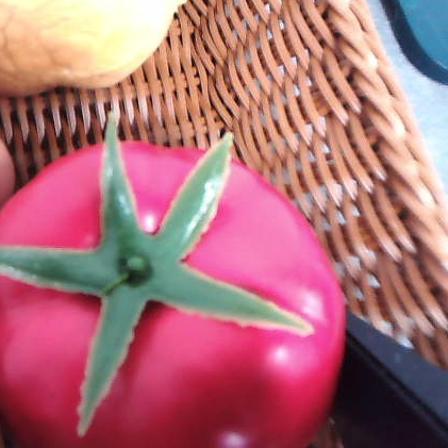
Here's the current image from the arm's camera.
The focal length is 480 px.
Q1. If you stood in front of the camera looking at it, would the yellow-orange fruit near (x=7, y=2) be on your right?
A1. Yes

Q2. Passing an item from the spot of the yellow-orange fruit near (x=7, y=2) to the spot of the tomato near (x=242, y=363), which image direction does it move: left or right?
A2. Right

Q3. Suppose a cable pulls the yellow-orange fruit near (x=7, y=2) and the tomato near (x=242, y=363) toward the lens at the same speed. Does the yellow-orange fruit near (x=7, y=2) arrive first?
A3. No

